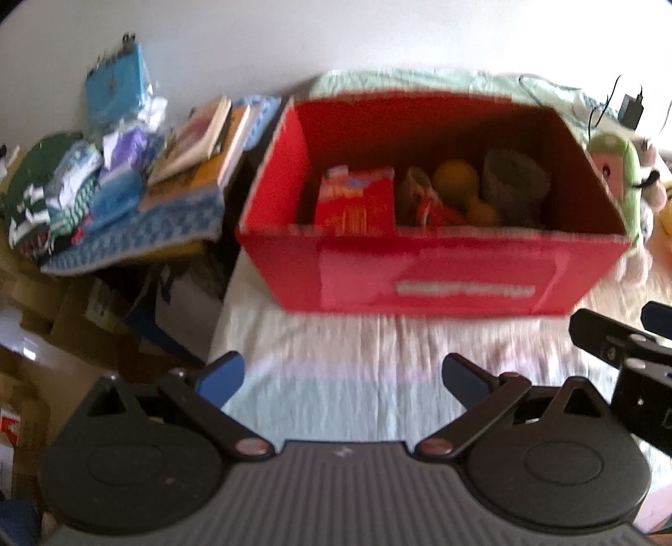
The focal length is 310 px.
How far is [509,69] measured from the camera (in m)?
0.511

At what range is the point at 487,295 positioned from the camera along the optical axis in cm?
23.6

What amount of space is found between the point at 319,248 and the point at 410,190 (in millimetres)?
143

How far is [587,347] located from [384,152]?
0.995ft

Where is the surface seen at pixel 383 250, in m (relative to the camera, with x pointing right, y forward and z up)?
(0.023, 0.197, 0.018)

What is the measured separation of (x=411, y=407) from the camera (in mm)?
248

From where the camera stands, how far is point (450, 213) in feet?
0.916

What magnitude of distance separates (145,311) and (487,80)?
1.057 m

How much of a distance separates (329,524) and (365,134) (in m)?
0.347

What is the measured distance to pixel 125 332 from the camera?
107.5cm

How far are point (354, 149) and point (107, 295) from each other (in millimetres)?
1159

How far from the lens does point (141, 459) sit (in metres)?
0.046

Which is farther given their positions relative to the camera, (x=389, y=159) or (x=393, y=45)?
(x=393, y=45)

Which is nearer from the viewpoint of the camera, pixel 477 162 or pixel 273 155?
pixel 273 155

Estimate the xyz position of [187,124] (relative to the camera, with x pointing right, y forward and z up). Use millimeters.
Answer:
(-322, 516, 311)

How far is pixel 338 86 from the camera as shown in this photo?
54.7cm

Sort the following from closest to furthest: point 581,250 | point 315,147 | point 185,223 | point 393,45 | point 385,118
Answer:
1. point 581,250
2. point 385,118
3. point 315,147
4. point 185,223
5. point 393,45

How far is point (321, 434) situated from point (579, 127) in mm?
642

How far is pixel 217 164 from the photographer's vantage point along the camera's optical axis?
454 millimetres

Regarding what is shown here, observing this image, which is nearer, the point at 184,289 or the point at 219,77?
the point at 219,77

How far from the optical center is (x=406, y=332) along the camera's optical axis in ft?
0.925

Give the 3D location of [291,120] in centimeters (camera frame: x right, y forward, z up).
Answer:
(-5.6, 28.5, 16.0)

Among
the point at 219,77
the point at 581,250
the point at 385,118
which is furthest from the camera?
the point at 219,77
